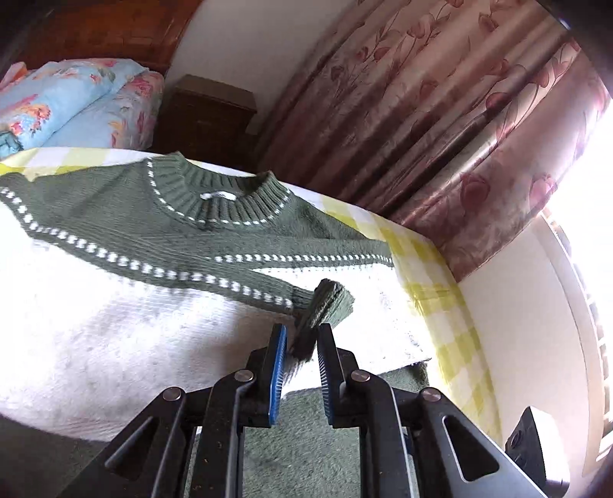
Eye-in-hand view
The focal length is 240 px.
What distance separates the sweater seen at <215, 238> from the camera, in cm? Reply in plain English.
16cm or so.
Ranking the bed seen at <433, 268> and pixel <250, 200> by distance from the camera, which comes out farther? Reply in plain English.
The bed seen at <433, 268> is further away.
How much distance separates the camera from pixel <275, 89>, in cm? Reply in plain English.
Maybe 115cm.
